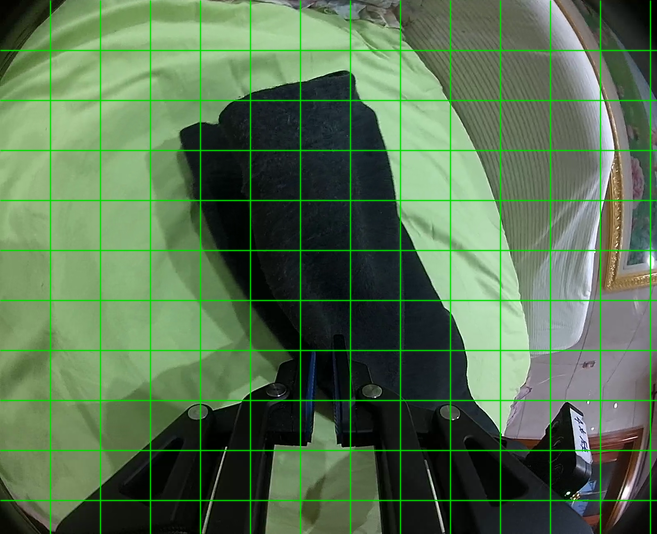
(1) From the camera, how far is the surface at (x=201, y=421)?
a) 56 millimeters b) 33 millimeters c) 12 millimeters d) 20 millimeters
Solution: a) 56 millimeters
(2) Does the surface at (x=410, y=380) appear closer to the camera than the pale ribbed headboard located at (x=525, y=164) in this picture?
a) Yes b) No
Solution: a) Yes
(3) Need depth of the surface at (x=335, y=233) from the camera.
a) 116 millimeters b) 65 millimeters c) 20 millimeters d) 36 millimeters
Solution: a) 116 millimeters
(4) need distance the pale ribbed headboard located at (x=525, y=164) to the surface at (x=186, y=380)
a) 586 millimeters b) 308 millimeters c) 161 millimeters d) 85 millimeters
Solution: a) 586 millimeters
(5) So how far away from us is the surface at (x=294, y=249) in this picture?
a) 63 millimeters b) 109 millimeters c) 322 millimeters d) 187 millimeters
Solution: b) 109 millimeters
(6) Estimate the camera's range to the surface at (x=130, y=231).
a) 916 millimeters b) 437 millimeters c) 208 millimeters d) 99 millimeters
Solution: d) 99 millimeters
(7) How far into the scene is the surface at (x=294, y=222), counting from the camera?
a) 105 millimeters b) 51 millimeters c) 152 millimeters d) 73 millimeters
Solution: a) 105 millimeters
